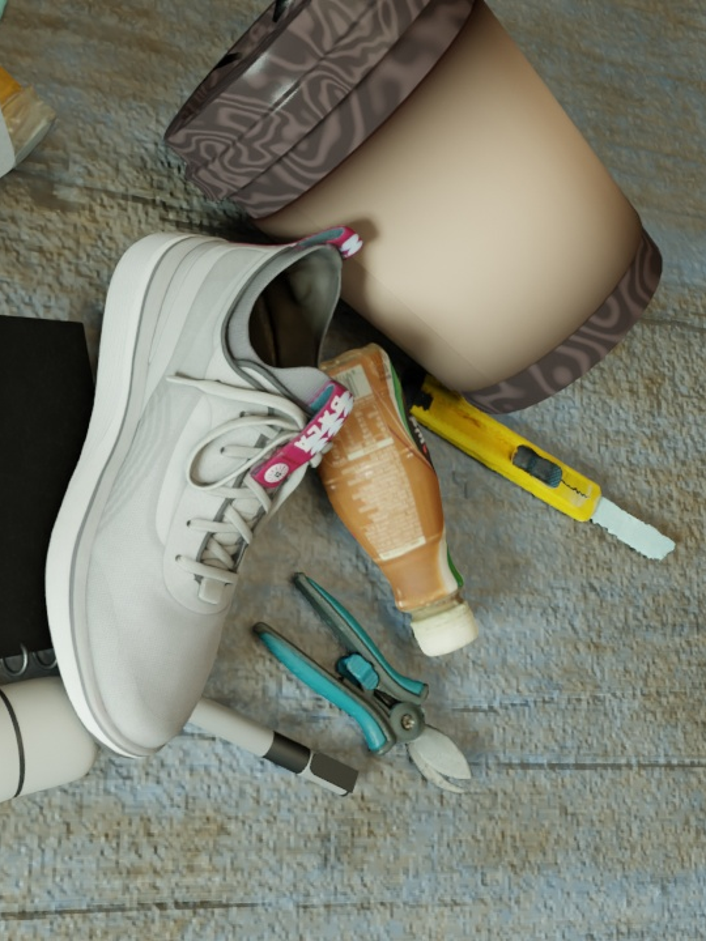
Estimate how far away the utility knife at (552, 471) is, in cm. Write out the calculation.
Edge pixels: (418, 398), (667, 555)
Real span parallel to the image plane ≈ 17.4 cm
Span in pixels = √((667 - 418)² + (555 - 398)²) = 294 px
Focal length ≈ 1200 px
Depth = focal length × real span / span in pixels = 1200 × 17.4 / 294 = 71.0 cm
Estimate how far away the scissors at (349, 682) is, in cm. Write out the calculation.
Edge pixels: (268, 625), (437, 785)
Real span parallel to the image plane ≈ 12.5 cm
Span in pixels = √((437 - 268)² + (785 - 625)²) = 233 px
Depth = focal length × real span / span in pixels = 1200 × 12.5 / 233 = 64.4 cm
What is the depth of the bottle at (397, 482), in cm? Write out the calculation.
Edge pixels: (331, 359), (451, 653)
Real span parallel to the image plane ≈ 16.9 cm
Span in pixels = √((451 - 331)² + (653 - 359)²) = 318 px
Depth = focal length × real span / span in pixels = 1200 × 16.9 / 318 = 63.8 cm
